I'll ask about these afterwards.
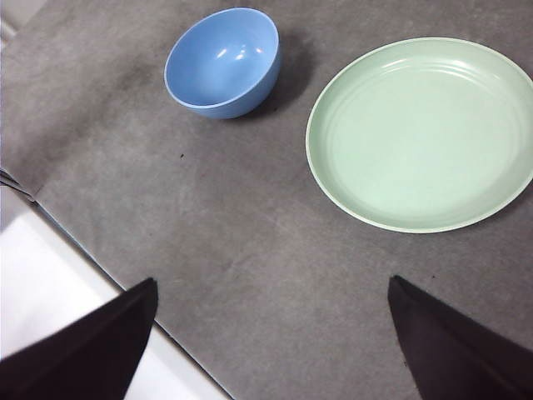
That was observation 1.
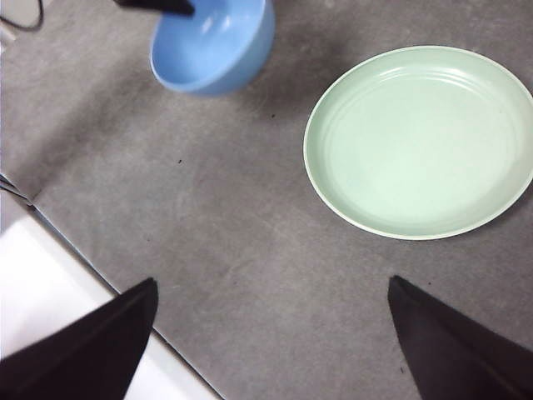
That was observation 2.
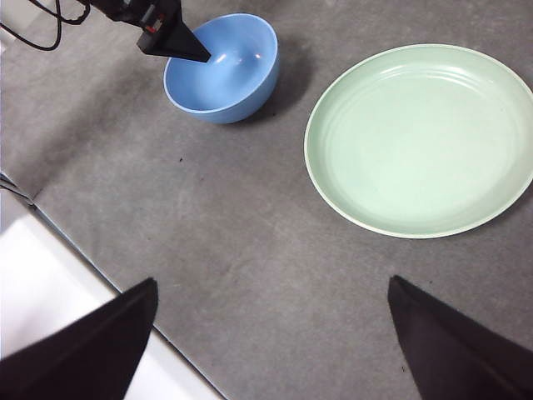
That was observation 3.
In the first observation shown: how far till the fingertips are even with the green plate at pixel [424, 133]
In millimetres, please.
248 mm.

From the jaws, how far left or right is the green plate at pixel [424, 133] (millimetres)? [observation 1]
Should be 142 mm right.

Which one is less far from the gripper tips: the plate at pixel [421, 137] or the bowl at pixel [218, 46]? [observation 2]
It's the plate.

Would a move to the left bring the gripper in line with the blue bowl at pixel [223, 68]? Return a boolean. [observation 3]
True

